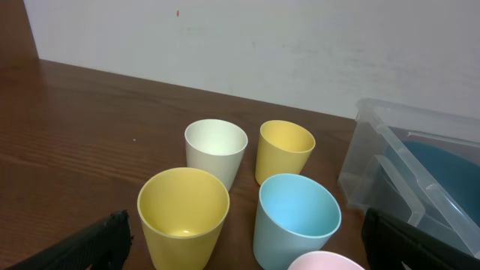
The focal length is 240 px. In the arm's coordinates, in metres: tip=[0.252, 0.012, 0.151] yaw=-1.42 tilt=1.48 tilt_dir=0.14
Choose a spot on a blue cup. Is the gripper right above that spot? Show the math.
Blue cup: pixel (298, 214)
Spot straight below the gripper: below the picture
Error right in the picture ~ 0.089 m
Error up in the picture ~ 0.122 m
Picture right, in the arm's axes = (cos(yaw), sin(yaw)) = (cos(-1.42), sin(-1.42)) = (0.150, -0.989)
Picture up, in the arm's axes = (-sin(yaw), cos(yaw)) = (0.989, 0.150)
Move = error right * picture right + error up * picture up = 0.089 * (0.150, -0.989) + 0.122 * (0.989, 0.150) = (0.134, -0.070) m
Target = tip + move = (0.252, 0.012) + (0.134, -0.070) = (0.386, -0.058) m
Length of the move = sqrt(0.134**2 + (-0.070)**2) = 0.151 m
Lined up (within 0.02 m)? 0.151 >= 0.02, so no
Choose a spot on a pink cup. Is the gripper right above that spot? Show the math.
Pink cup: pixel (327, 257)
Spot straight below the gripper: below the picture
Error right in the picture ~ 0.092 m
Error up in the picture ~ 0.056 m
Picture right, in the arm's axes = (cos(yaw), sin(yaw)) = (cos(-1.42), sin(-1.42)) = (0.150, -0.989)
Picture up, in the arm's axes = (-sin(yaw), cos(yaw)) = (0.989, 0.150)
Move = error right * picture right + error up * picture up = 0.092 * (0.150, -0.989) + 0.056 * (0.989, 0.150) = (0.069, -0.083) m
Target = tip + move = (0.252, 0.012) + (0.069, -0.083) = (0.321, -0.071) m
Length of the move = sqrt(0.069**2 + (-0.083)**2) = 0.108 m
Lined up (within 0.02 m)? 0.108 >= 0.02, so no
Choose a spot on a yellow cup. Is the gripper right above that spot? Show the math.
Yellow cup: pixel (287, 141)
Spot straight below the gripper: below the picture
Error right in the picture ~ 0.088 m
Error up in the picture ~ 0.238 m
Picture right, in the arm's axes = (cos(yaw), sin(yaw)) = (cos(-1.42), sin(-1.42)) = (0.150, -0.989)
Picture up, in the arm's axes = (-sin(yaw), cos(yaw)) = (0.989, 0.150)
Move = error right * picture right + error up * picture up = 0.088 * (0.150, -0.989) + 0.238 * (0.989, 0.150) = (0.249, -0.051) m
Target = tip + move = (0.252, 0.012) + (0.249, -0.051) = (0.501, -0.039) m
Length of the move = sqrt(0.249**2 + (-0.051)**2) = 0.254 m
Lined up (within 0.02 m)? 0.254 >= 0.02, so no
